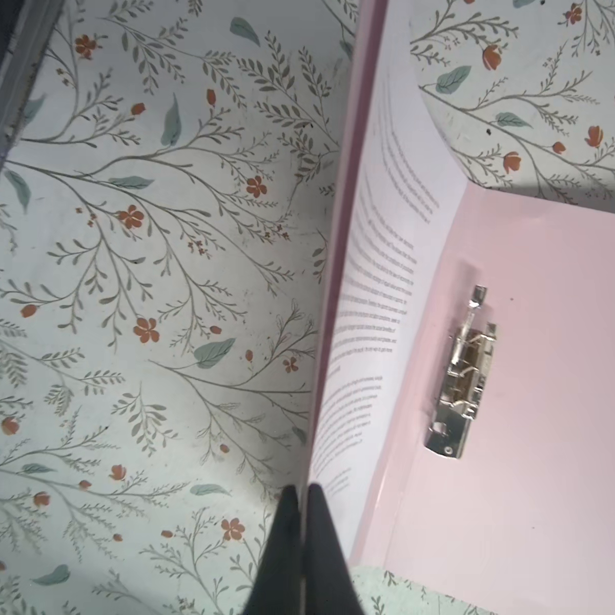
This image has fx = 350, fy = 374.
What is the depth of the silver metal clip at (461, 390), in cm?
25.6
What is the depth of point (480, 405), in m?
0.268
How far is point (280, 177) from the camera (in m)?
0.253
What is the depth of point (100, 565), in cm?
26.8
